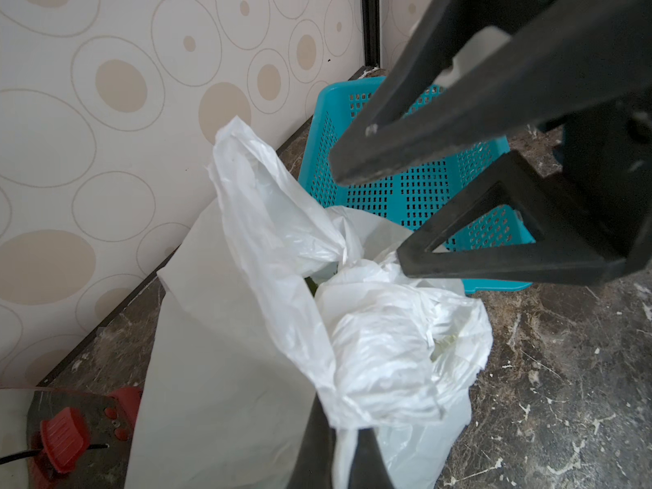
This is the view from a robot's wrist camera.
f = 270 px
What's the z-distance of the surface at (x=314, y=462) from the camera? Report lengths in cm. Round it. Write numbers in words.
six centimetres
What's the z-distance of the surface at (x=306, y=370) from the camera? Report lengths in cm. Round it. Write numbers in words.
seven centimetres
What's the z-distance of the surface at (x=428, y=138) from the camera? Report lengths in cm. Round it. Write numbers in words.
seven centimetres
What's the z-distance of the surface at (x=36, y=176) from the camera? Report lengths in cm. Round it. Write numbers in words.
thirty-four centimetres
What's the z-distance of the surface at (x=84, y=91) from the camera? Report lengths in cm. Round it. Write numbers in words.
thirty-five centimetres
